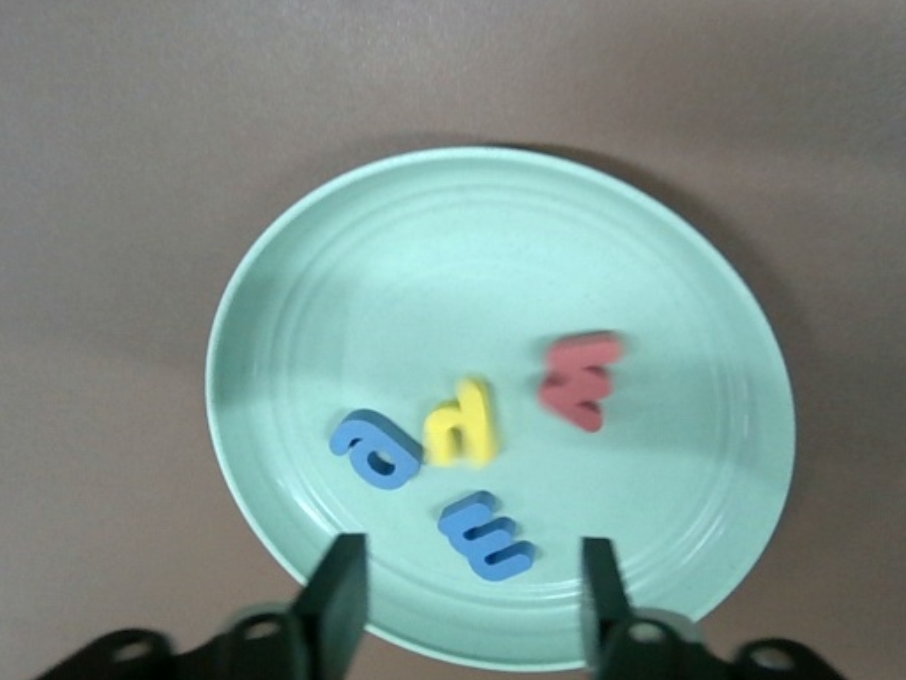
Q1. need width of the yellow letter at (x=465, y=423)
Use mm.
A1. 25 mm.

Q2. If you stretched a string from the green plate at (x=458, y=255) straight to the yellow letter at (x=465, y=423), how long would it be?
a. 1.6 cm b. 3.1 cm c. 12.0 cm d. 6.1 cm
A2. d.

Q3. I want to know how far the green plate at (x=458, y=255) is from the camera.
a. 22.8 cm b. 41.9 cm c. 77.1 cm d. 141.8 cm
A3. a.

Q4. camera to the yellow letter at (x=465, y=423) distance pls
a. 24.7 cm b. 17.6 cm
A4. a.

